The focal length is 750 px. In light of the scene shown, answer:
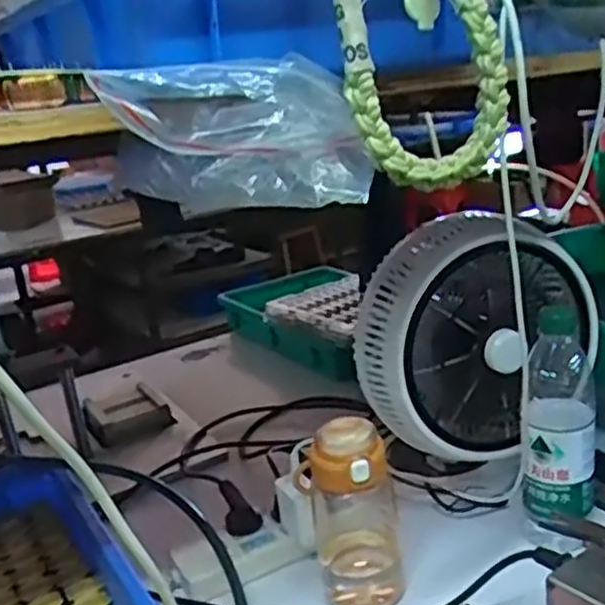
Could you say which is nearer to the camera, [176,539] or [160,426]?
[176,539]

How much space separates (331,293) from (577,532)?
0.725m

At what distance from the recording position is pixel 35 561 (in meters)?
0.709

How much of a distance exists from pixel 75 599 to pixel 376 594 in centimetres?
26.0

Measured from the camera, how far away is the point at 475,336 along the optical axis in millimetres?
707

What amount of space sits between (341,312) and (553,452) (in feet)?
1.653

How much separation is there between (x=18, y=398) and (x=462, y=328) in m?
0.439

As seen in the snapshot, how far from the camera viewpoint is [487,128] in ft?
1.289

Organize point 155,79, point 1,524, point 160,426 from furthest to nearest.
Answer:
point 160,426, point 1,524, point 155,79

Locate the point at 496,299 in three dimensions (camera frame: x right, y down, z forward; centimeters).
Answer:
(18.5, -0.3, 71.2)

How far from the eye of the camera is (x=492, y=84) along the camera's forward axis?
0.392 m

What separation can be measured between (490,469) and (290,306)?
464 mm

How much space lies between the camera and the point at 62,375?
93.0 centimetres

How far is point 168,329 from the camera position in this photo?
8.624ft

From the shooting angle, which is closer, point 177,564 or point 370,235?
point 177,564

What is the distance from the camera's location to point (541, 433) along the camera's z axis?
0.646 m

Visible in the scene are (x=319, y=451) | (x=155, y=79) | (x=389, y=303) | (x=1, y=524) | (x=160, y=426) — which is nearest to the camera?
(x=155, y=79)

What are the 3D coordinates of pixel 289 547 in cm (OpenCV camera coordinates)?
(-1.2, 23.1, 70.7)

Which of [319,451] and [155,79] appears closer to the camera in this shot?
[155,79]

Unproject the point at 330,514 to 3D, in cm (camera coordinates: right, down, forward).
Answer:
(2.6, 19.6, 69.3)

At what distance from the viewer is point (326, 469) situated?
23.65 inches

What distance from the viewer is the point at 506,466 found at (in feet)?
2.508

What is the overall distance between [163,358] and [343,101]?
90.9 centimetres
